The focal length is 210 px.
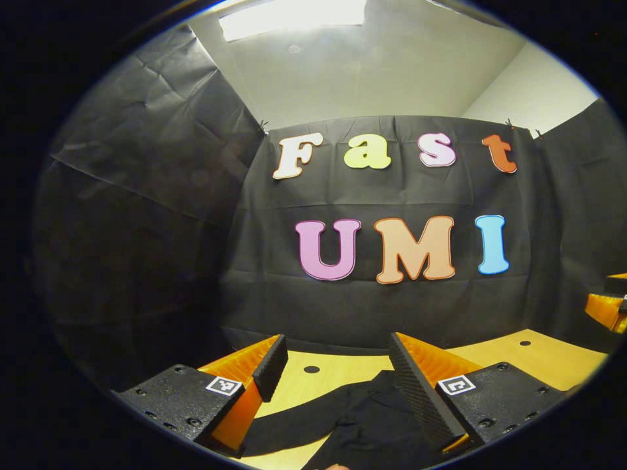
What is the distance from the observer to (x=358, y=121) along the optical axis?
39.09 inches

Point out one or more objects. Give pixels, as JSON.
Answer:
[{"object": "garment", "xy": [366, 418]}]

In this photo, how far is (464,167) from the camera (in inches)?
28.42

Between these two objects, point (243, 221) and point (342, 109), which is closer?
point (243, 221)

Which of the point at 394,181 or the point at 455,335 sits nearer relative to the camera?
the point at 455,335

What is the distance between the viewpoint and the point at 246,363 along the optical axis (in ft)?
0.329

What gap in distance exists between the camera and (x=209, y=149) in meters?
0.706

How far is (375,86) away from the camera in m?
1.664

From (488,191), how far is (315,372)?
1.069 metres

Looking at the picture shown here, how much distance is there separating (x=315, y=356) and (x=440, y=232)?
737 mm

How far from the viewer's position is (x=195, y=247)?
723mm

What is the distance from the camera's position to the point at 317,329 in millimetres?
807

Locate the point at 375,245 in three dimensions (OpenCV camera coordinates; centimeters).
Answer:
(25.2, 5.0, 81.0)

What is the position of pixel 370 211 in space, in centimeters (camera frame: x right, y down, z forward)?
(24.1, -11.3, 85.1)

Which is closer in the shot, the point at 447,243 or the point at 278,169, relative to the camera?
the point at 447,243

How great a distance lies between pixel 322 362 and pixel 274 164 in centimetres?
112.5

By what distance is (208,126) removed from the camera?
0.641m

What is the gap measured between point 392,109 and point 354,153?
184.0 cm
